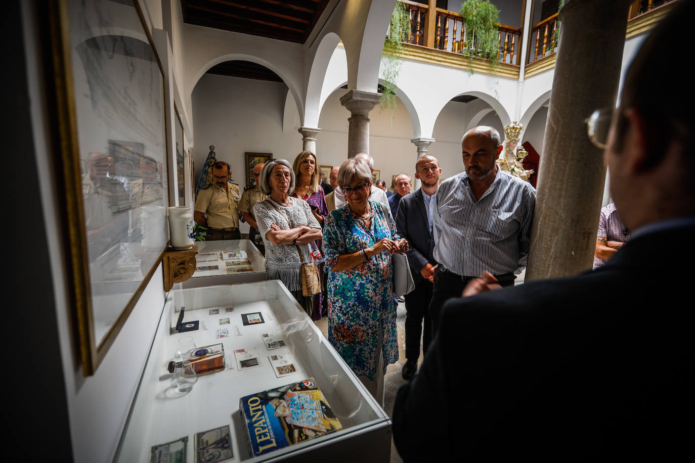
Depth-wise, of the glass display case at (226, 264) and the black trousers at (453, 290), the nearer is the black trousers.
